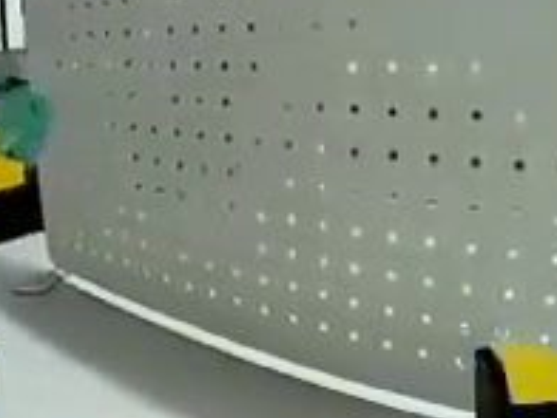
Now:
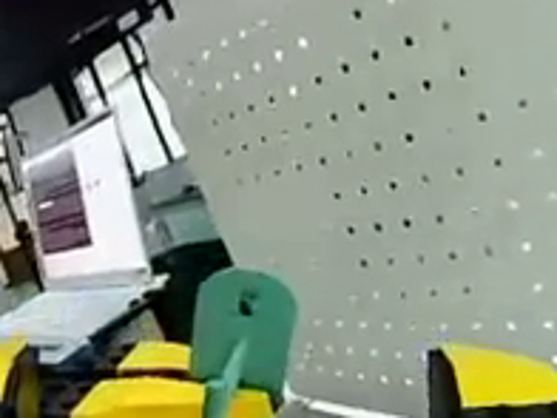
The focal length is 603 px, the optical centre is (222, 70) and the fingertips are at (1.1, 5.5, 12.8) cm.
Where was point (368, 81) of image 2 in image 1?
[197, 31]
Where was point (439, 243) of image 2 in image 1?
[222, 192]
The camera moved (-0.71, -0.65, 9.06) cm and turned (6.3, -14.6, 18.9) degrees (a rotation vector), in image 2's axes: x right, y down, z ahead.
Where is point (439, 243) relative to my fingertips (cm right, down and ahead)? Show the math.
Match in image 1: (222, 192)
Lens distortion: too large to triangulate
Estimated depth ≈ 33.6 cm
Right of the camera ≈ 13.0 cm
Down from the camera ≈ 10.4 cm
From the fingertips = (right, down, depth) − fingertips = (13.0, 10.4, 33.6) − (1.1, 5.5, 12.8) = (11.9, 4.9, 20.8) cm
Between the fingers? no
